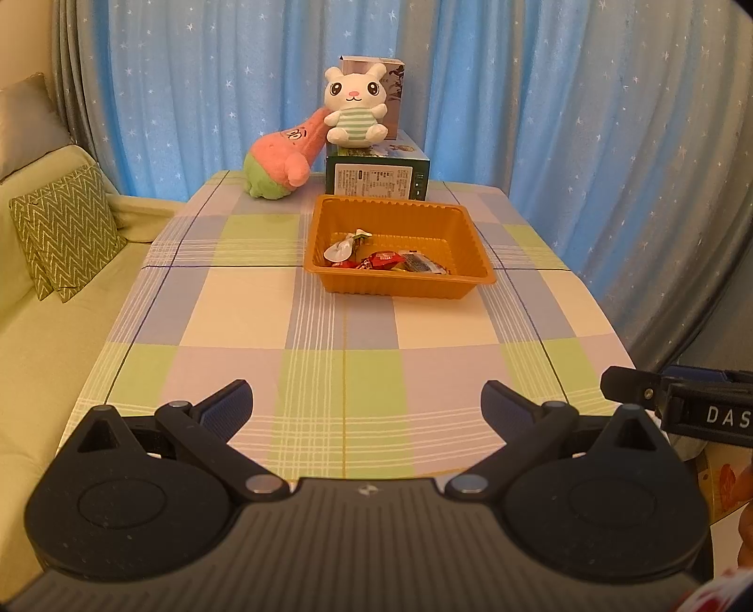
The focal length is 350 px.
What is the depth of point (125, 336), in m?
0.41
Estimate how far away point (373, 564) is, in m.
0.04
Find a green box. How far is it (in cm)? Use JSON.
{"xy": [376, 177], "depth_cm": 65.9}
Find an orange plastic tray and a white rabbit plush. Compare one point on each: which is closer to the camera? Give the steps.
Orange plastic tray: at (475, 240), depth ≈ 54.7 cm
White rabbit plush: at (355, 108), depth ≈ 60.7 cm
Compare the depths: 54.7 < 60.7
Closer: orange plastic tray
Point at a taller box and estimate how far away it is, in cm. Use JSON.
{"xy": [392, 93], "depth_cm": 67.1}
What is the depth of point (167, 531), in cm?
4.2
